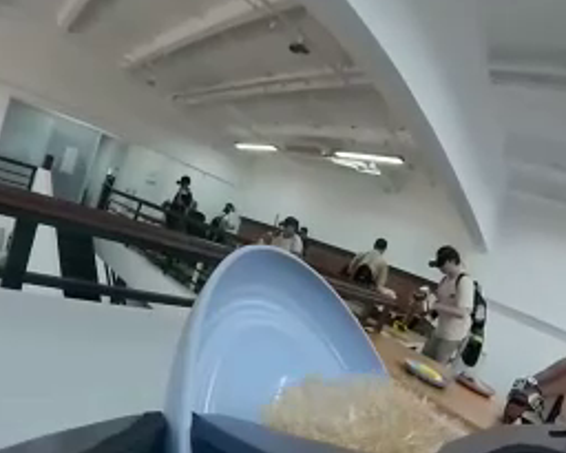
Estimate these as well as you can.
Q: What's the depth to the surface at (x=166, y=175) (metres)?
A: 6.255
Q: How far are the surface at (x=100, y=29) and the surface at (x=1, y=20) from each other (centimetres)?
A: 179.4
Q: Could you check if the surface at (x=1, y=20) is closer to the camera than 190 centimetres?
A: no
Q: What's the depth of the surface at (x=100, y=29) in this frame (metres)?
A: 4.817
